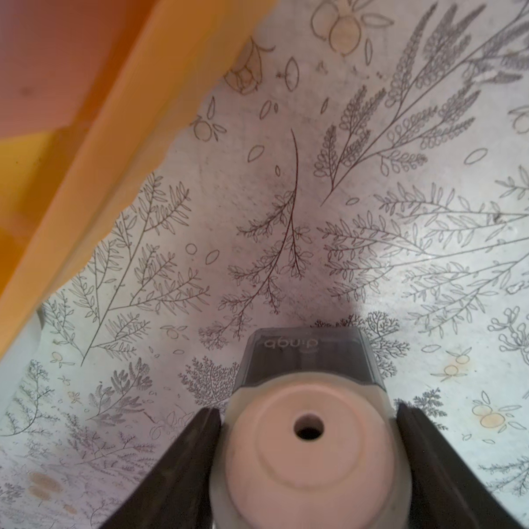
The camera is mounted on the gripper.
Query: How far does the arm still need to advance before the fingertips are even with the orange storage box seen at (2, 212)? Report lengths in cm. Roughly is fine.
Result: 9 cm
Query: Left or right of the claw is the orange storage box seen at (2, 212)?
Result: left
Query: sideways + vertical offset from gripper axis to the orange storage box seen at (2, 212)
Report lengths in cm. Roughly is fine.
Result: left: 16 cm, then up: 4 cm
